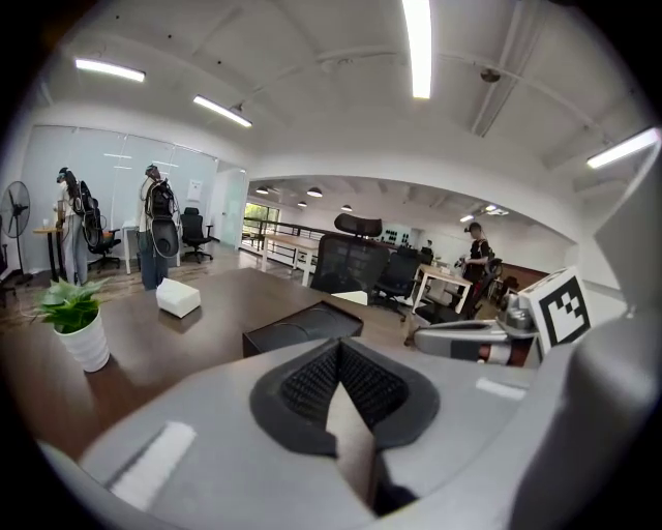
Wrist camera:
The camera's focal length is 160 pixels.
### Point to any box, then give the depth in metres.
[302, 326], 0.32 metres

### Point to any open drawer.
I can't find the open drawer in this picture.

